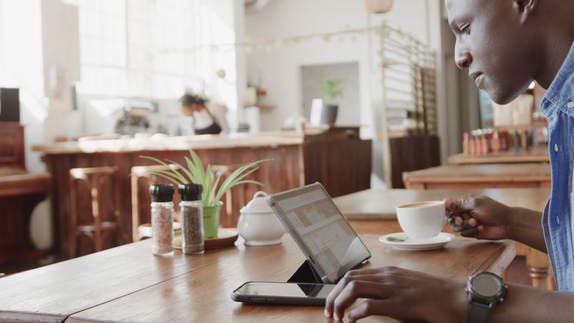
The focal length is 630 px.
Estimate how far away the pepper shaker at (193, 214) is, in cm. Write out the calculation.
Edge pixels: (190, 183), (194, 254)
Physical span ~ 17.4 cm
Apparent span = sqrt((194 - 190)**2 + (254 - 183)**2) = 71 px
Depth = focal length * physical span / apparent span = 630 * 17.4 / 71 = 154.4 cm
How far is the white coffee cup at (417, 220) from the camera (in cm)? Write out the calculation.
Edge pixels: (396, 217), (446, 217)
Physical span ~ 11.7 cm
Apparent span = 446 - 396 = 50 px
Depth = focal length * physical span / apparent span = 630 * 11.7 / 50 = 147.4 cm
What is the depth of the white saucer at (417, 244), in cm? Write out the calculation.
Edge pixels: (378, 240), (454, 240)
Physical span ~ 17.5 cm
Apparent span = 454 - 378 = 76 px
Depth = focal length * physical span / apparent span = 630 * 17.5 / 76 = 145.1 cm
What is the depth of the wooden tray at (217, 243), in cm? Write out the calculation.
Edge pixels: (173, 243), (238, 236)
Physical span ~ 17.1 cm
Apparent span = sqrt((238 - 173)**2 + (243 - 236)**2) = 65 px
Depth = focal length * physical span / apparent span = 630 * 17.1 / 65 = 165.7 cm
